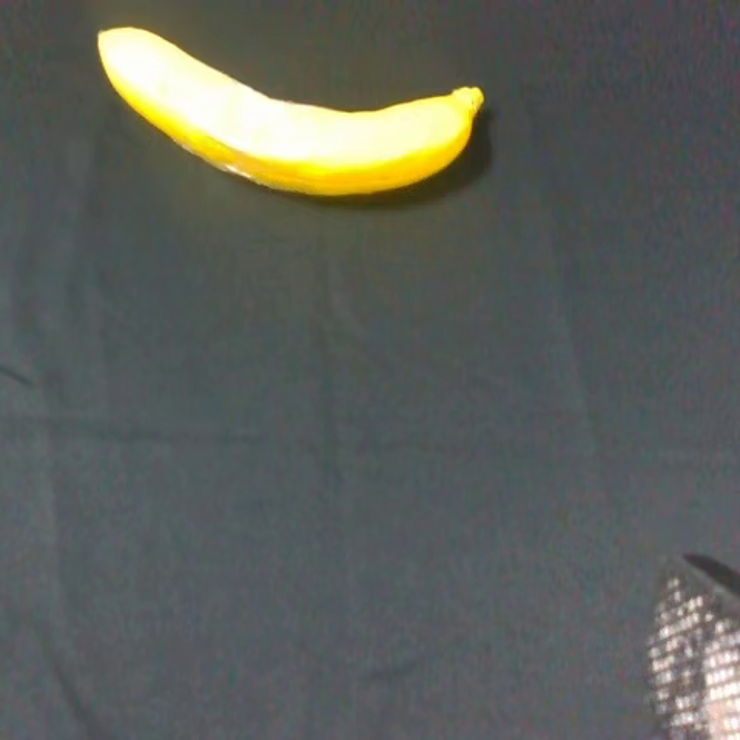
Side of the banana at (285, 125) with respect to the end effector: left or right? right
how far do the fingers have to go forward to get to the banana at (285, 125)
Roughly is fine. 13 inches
